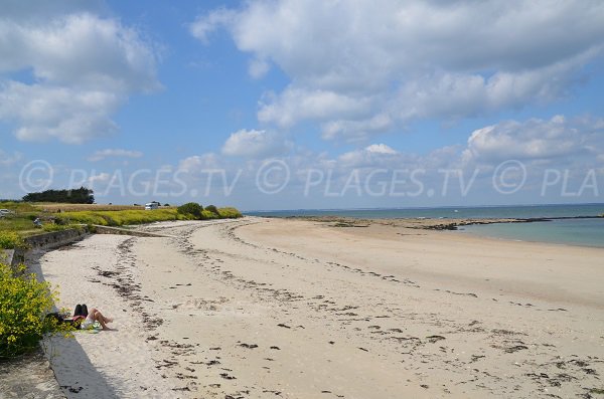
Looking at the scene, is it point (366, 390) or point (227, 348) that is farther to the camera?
point (227, 348)

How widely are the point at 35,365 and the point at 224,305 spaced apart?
20.4 ft

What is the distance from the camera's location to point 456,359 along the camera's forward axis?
298 inches

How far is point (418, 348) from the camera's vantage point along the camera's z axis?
8.09m

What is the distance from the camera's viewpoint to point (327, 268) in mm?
18344

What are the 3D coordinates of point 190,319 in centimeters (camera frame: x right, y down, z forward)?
(-230, 247, 961)

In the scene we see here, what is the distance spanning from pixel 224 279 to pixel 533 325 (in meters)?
9.07

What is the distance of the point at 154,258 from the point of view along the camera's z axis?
65.8 feet

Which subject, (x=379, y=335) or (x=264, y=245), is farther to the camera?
(x=264, y=245)

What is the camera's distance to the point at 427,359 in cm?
753

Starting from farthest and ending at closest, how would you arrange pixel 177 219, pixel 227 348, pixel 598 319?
pixel 177 219, pixel 598 319, pixel 227 348

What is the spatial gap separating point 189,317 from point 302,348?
3.05 metres

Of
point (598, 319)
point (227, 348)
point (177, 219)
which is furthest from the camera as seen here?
point (177, 219)

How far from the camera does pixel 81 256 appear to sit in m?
19.3

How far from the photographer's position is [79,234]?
28.7 meters

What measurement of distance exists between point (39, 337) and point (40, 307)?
0.44 meters

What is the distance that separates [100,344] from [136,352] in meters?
0.72

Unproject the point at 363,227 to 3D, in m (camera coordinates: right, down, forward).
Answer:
(7.90, 3.60, 59.41)

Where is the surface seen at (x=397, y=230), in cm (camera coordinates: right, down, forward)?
(1081, 355, 5294)

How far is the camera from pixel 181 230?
4178 centimetres

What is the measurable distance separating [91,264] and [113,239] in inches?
469

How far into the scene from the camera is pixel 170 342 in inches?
311

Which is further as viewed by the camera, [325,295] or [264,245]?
[264,245]
